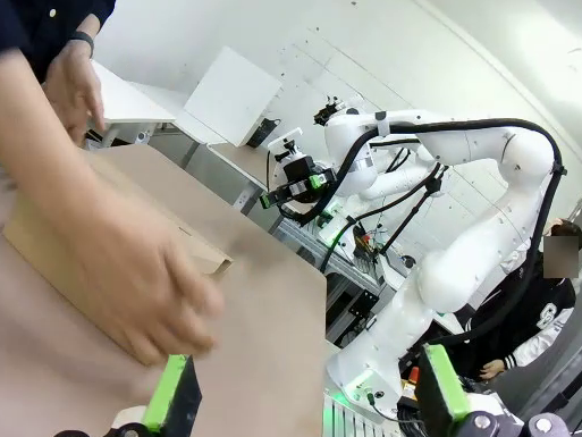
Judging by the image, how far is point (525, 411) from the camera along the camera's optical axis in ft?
8.042

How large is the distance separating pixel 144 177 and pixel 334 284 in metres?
1.419

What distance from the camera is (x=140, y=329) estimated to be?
36.1cm

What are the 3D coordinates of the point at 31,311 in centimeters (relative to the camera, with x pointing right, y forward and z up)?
(-26.2, 34.9, -9.2)

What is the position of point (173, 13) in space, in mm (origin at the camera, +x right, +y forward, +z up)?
(-816, 2562, 1451)

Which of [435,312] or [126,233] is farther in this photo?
[435,312]

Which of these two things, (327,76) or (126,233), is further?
(327,76)

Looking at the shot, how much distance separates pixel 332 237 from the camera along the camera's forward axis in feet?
6.410

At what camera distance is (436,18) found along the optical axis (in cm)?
296.2

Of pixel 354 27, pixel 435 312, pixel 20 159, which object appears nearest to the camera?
pixel 20 159

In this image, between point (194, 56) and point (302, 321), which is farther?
point (194, 56)

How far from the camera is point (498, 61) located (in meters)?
2.981

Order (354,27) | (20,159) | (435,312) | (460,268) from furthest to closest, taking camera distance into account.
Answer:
(354,27), (435,312), (460,268), (20,159)

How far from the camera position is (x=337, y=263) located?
6.151ft

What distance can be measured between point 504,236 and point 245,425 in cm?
60.6

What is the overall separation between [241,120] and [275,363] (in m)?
1.861

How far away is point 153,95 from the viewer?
85.77 inches

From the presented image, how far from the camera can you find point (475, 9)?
2.586 metres

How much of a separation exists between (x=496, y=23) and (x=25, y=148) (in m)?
3.185

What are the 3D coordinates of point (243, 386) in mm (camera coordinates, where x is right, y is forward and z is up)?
(-59, 481, -209)

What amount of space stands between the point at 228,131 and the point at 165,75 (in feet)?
3.698

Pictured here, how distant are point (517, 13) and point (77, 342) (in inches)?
119.02

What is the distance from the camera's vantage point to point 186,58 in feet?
10.107
